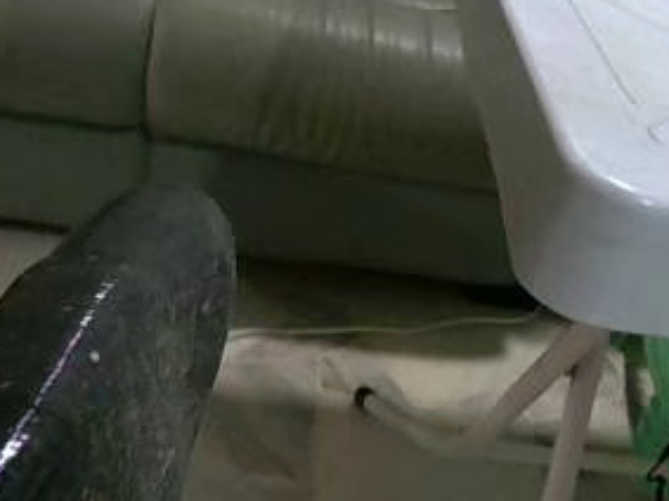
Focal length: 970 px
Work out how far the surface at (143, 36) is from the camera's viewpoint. Around 106.6cm
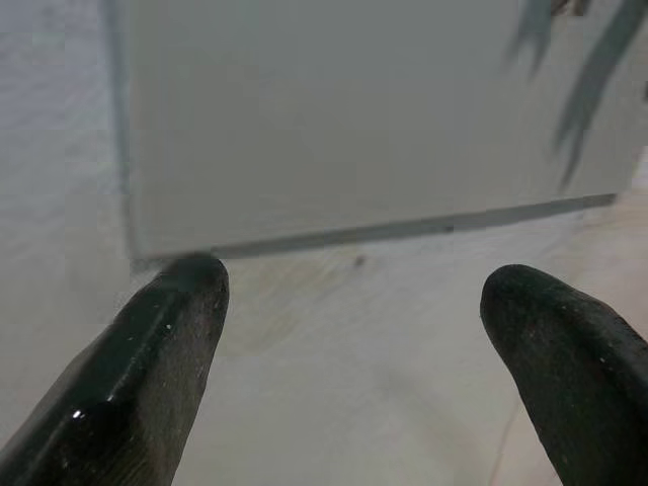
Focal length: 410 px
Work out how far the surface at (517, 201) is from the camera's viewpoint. Around 22.5cm
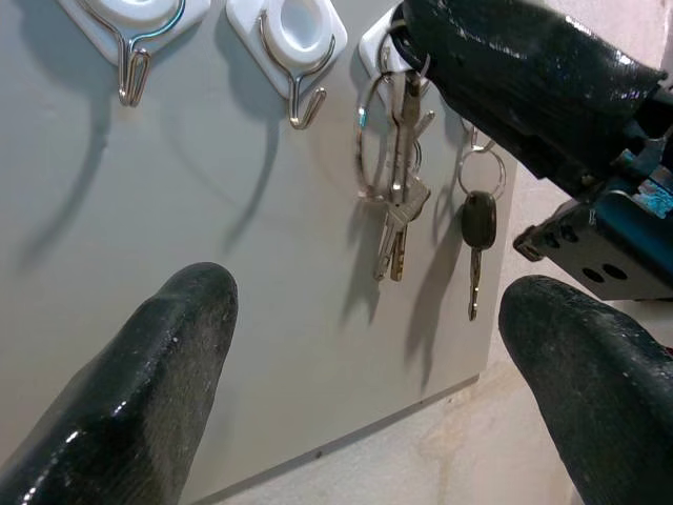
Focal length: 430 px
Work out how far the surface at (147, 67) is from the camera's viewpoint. Around 13.9cm
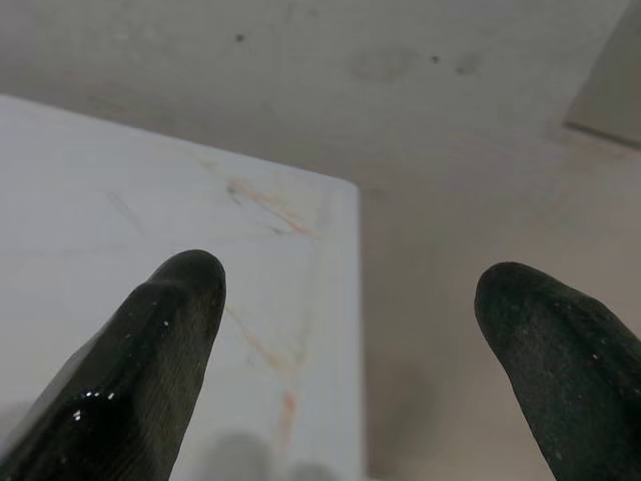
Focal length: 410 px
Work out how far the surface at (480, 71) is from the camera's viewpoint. Around 51.3cm
